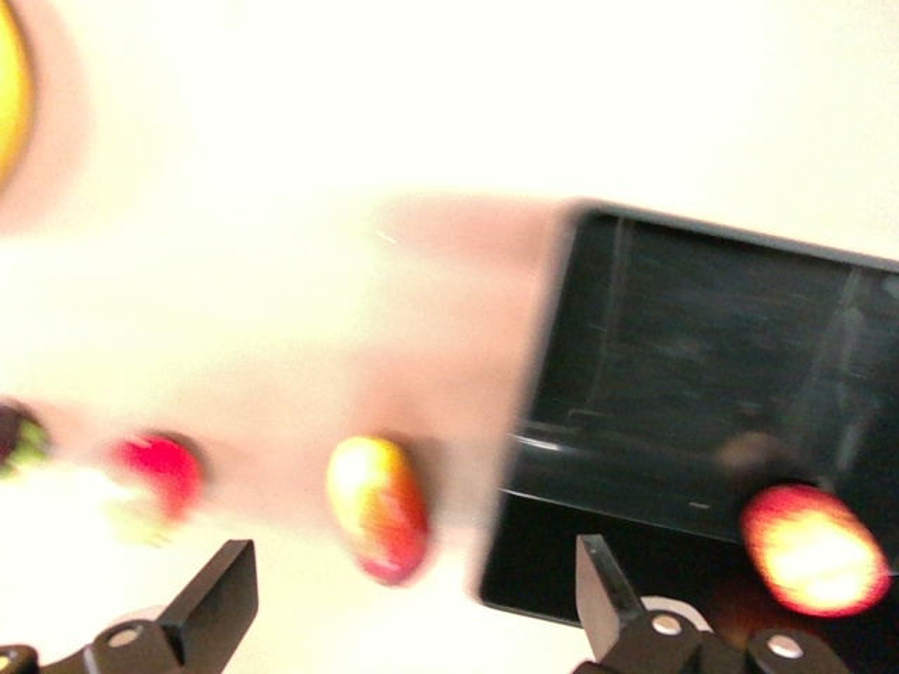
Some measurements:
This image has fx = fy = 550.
Pointing the fingers straight at the banana calls for a shift of 26.4 cm left and 19.5 cm up.
The remaining forward travel before the fingers are even with the banana is 19.8 cm.
